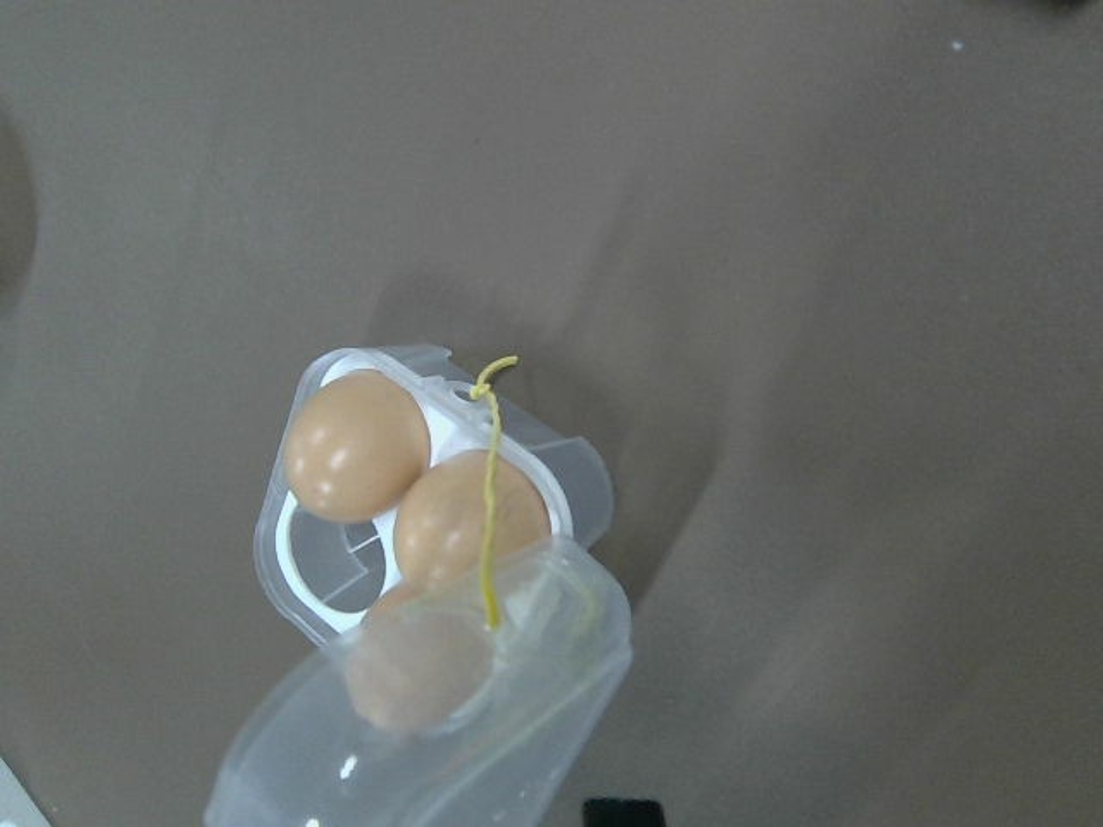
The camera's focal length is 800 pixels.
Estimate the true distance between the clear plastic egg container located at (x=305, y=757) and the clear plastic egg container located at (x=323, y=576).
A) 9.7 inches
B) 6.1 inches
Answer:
B)
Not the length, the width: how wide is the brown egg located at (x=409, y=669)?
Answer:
0.9 inches
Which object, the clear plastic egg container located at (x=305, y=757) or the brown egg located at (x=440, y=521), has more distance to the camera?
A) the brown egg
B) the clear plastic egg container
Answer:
A)
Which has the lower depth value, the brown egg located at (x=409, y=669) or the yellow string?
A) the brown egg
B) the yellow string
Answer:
A)
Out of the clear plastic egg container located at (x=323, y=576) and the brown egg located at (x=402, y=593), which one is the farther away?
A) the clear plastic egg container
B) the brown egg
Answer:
A)
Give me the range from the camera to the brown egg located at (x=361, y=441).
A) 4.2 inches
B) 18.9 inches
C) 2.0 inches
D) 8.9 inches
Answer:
D)
